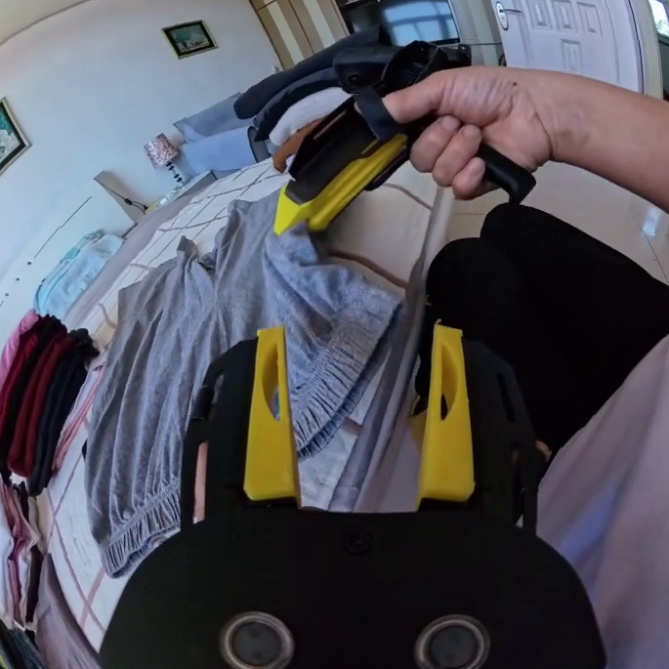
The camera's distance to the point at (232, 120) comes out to 2.21 m.
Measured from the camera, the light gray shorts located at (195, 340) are 0.33 m away.
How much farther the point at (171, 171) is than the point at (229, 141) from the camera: 0.33 m.
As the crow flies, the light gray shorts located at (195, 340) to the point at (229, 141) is 2.22 m.
